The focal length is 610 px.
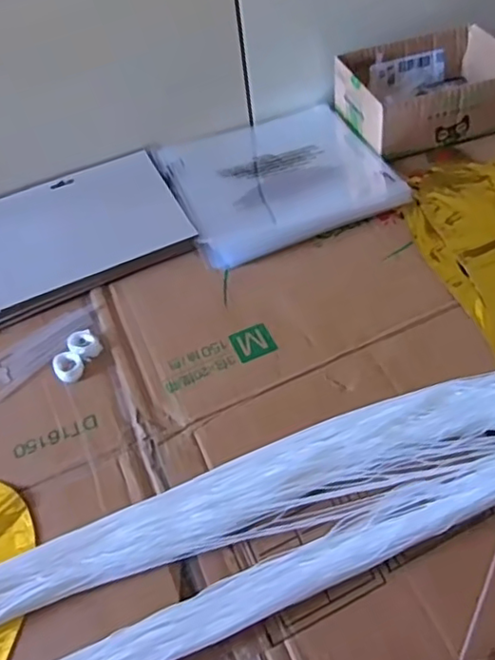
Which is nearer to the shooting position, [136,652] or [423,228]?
[136,652]

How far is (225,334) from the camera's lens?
536mm

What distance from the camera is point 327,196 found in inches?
24.37

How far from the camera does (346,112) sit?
70.0 cm

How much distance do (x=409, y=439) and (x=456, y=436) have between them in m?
0.04

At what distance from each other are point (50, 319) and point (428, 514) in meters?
0.36

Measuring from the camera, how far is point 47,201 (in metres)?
0.67

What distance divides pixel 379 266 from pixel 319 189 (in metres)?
0.12

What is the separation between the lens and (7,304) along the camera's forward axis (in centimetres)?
58.4

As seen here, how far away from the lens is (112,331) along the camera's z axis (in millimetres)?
552

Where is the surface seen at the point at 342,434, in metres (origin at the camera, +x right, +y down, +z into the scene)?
(0.071, 0.075, 0.447)

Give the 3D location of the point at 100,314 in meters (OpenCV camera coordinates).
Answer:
(-0.132, -0.016, 0.567)

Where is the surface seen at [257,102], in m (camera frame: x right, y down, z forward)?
(0.013, -0.274, 0.716)

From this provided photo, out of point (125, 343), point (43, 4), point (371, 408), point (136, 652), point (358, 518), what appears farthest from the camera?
point (43, 4)

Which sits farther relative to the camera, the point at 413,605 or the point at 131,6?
the point at 131,6

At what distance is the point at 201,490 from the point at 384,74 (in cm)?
54.0

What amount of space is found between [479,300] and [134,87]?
0.45m

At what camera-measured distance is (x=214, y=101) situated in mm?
712

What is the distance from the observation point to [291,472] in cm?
43.1

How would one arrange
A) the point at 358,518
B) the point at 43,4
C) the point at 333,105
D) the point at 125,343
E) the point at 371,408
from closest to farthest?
1. the point at 358,518
2. the point at 371,408
3. the point at 125,343
4. the point at 43,4
5. the point at 333,105

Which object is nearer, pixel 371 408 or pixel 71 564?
pixel 71 564

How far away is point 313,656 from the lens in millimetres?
382

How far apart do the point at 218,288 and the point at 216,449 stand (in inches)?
6.46
